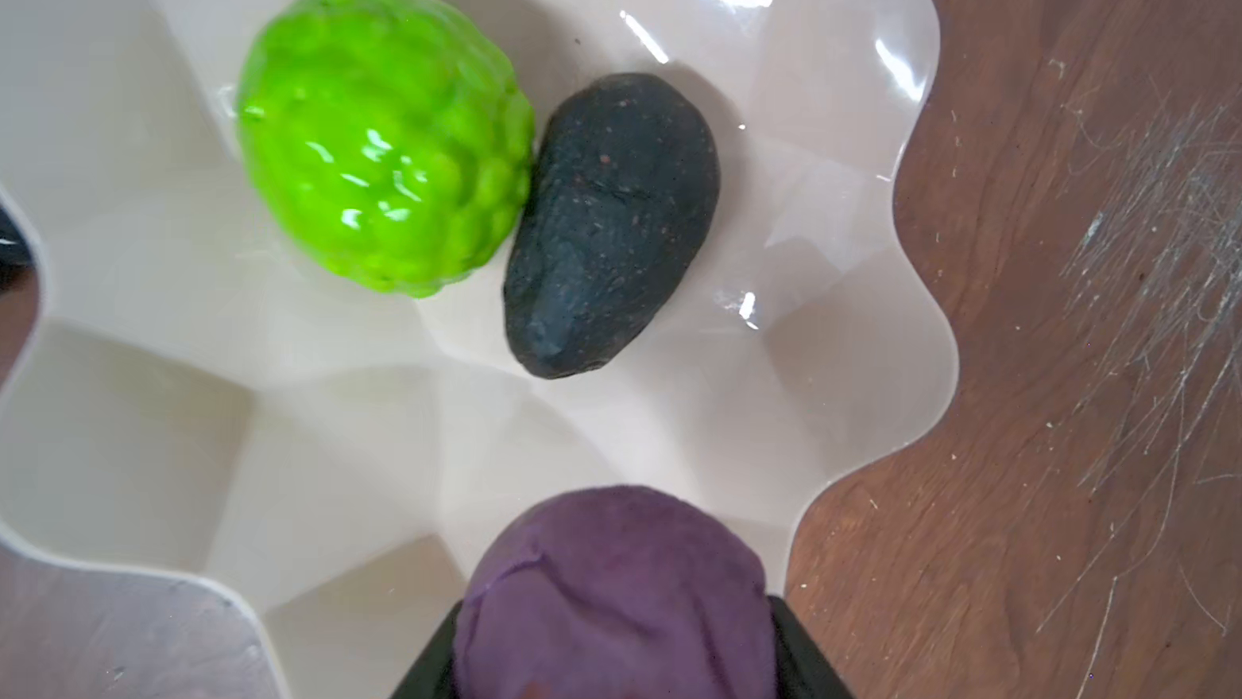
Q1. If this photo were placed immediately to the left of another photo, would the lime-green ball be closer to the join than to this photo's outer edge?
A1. no

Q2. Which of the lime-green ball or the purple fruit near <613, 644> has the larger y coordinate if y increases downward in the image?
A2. the purple fruit

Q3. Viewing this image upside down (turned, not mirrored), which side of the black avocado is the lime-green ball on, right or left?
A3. right

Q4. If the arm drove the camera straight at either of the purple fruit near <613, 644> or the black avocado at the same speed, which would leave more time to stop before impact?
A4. the black avocado

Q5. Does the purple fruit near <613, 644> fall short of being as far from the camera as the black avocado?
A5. yes

